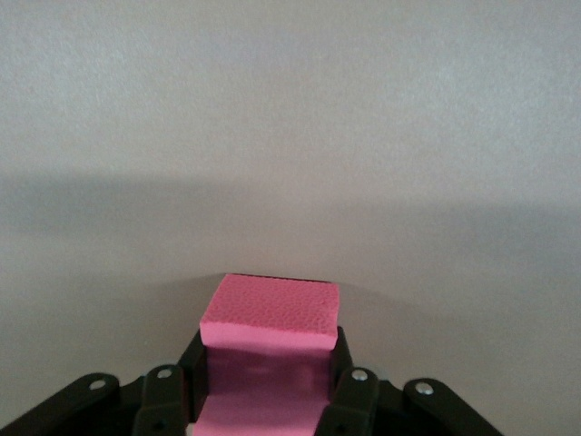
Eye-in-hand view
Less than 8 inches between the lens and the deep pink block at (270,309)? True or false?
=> True
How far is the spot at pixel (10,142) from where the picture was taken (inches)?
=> Approximately 7.1 inches.
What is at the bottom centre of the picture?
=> A pink block
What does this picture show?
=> A bright pink block with a textured end sits between two black gripper fingers in front of a plain grey surface.
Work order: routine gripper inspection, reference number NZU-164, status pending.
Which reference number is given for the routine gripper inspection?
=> The reference number is NZU-164.
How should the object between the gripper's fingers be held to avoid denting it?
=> Gently, with light pressure
